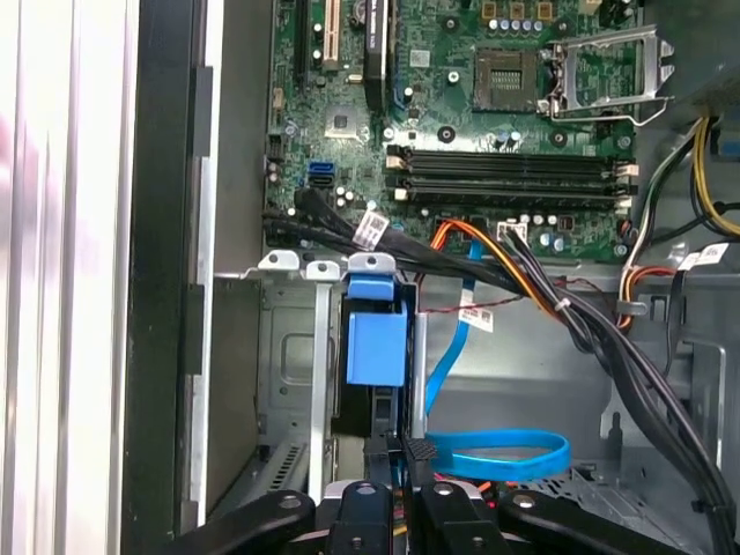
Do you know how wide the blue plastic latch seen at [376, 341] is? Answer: It measures about 0.021 m.
